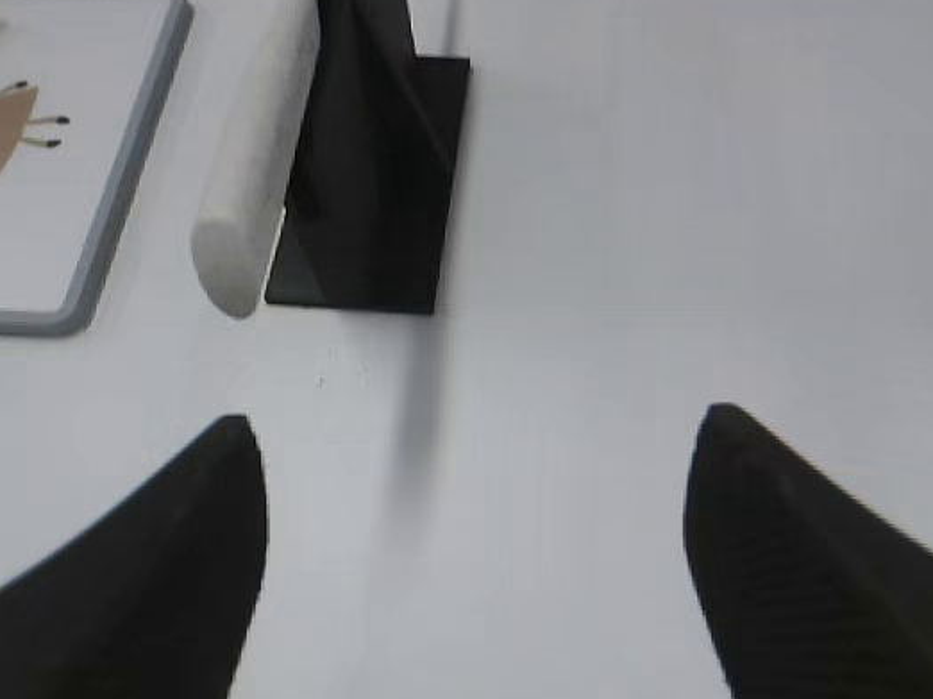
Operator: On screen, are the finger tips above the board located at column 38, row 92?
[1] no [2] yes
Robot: 1
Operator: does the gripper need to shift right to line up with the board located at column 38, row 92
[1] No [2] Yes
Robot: 1
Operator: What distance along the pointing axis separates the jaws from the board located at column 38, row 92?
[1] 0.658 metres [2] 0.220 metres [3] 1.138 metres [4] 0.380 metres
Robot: 4
